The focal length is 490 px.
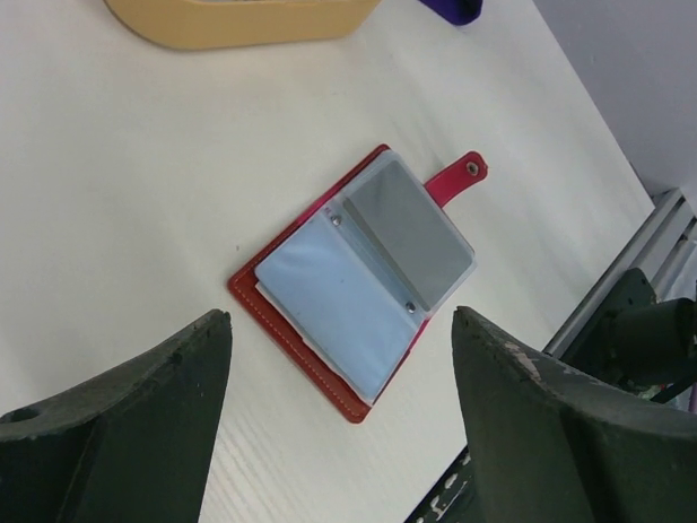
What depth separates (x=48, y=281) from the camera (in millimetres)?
205

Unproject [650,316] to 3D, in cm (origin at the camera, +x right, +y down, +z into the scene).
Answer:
(23.0, 4.2, 37.1)

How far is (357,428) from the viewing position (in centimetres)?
26.2

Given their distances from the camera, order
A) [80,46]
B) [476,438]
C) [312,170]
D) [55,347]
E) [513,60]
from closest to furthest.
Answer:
[476,438] → [55,347] → [80,46] → [312,170] → [513,60]

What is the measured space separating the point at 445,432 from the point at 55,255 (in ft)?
0.750

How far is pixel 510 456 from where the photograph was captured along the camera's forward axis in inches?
3.79

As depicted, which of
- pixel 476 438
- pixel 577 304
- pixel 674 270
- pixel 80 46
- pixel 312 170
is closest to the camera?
pixel 476 438

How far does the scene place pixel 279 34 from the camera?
12.07 inches

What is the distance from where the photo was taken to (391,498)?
260 millimetres

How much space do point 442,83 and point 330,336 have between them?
0.250m

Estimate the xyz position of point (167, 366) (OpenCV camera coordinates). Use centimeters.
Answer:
(-3.6, 2.1, 9.7)

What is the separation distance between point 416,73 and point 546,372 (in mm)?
340

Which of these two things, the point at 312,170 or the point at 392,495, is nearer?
the point at 392,495

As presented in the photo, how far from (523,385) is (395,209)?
0.223 metres

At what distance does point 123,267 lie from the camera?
0.224 meters

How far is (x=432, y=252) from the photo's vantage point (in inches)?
12.20

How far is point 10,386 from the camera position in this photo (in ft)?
0.616

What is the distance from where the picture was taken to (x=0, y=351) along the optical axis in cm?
18.9

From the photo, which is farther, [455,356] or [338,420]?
[338,420]

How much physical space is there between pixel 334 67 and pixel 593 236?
0.289m

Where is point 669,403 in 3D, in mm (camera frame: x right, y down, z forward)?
(276, 123, 418)

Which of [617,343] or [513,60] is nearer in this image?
[617,343]

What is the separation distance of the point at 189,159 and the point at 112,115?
42mm
